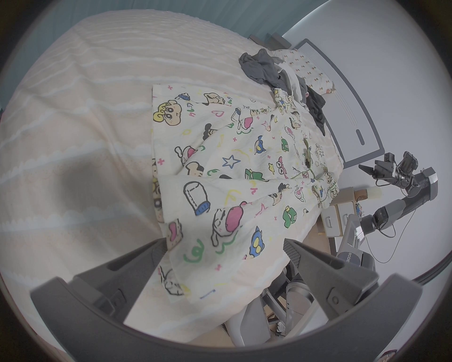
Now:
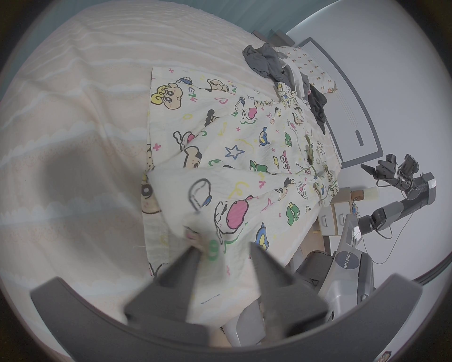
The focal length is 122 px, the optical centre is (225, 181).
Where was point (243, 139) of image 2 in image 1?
[239, 149]
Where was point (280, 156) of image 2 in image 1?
[276, 162]
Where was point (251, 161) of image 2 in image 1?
[247, 169]
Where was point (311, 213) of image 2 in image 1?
[310, 215]
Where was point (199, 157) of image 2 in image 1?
[200, 170]
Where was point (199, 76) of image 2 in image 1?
[197, 91]
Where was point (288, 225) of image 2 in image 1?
[284, 228]
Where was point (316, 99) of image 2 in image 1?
[314, 101]
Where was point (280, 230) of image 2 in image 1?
[276, 233]
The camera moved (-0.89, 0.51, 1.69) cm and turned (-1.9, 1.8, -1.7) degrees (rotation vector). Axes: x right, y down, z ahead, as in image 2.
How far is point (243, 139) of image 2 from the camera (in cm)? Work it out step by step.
In image 1: (239, 149)
Lens distortion: small
Without the rotation = (239, 149) rotated by (1.9, -1.8, 1.7) degrees = (236, 145)
Shift in x = 236 − 243 = -7 px, too small to triangulate
Depth ≈ 17.6 cm
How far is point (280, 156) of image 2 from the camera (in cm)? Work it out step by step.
In image 1: (276, 162)
Lens distortion: small
Without the rotation = (276, 162) rotated by (1.9, -1.8, 1.7) degrees = (272, 160)
Shift in x = 272 − 280 = -8 px, too small to triangulate
Depth ≈ 22.7 cm
